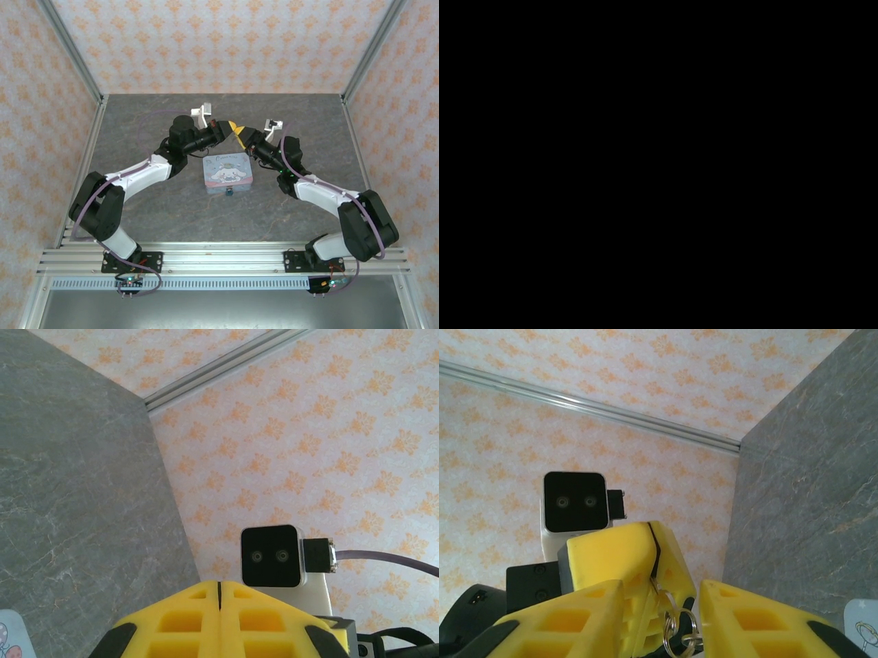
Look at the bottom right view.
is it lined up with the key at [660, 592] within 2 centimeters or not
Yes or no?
Yes.

